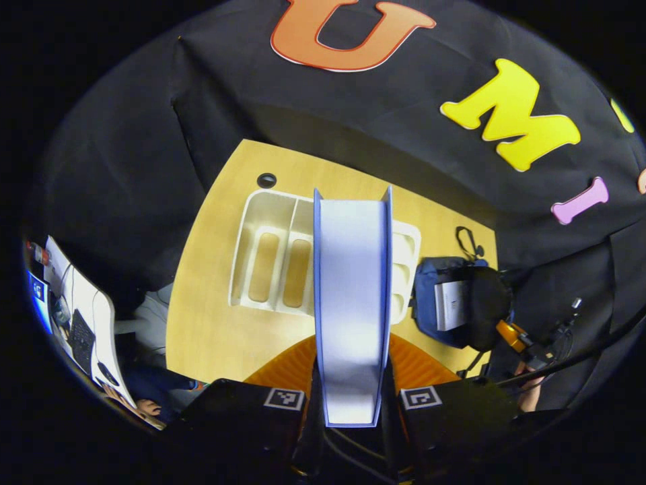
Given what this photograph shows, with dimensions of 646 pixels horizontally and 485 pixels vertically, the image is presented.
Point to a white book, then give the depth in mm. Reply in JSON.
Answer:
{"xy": [450, 306], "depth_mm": 530}

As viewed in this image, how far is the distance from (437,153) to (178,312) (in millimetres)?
798

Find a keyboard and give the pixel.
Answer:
(80, 325)

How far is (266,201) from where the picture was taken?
1.268 feet

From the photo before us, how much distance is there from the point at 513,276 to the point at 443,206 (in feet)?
1.98

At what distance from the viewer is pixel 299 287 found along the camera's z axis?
50.1 centimetres

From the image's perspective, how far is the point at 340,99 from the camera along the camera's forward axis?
0.37m

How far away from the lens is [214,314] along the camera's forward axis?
440 mm

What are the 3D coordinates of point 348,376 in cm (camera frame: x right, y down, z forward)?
(1.2, 8.7, 10.1)

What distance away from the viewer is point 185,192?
0.78 metres

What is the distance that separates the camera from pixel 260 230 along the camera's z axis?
0.51 m

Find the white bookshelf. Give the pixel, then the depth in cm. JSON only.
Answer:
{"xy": [269, 259], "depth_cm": 51.0}

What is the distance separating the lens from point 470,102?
0.28 meters

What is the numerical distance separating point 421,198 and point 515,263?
0.61 meters

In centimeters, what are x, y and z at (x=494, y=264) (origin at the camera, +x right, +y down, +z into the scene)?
(71.7, 10.4, 69.1)

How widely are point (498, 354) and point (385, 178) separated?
3.127 feet

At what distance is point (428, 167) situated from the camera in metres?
0.53

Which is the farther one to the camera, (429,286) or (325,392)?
(429,286)

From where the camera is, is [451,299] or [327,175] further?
[327,175]

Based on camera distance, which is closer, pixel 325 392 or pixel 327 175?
pixel 325 392
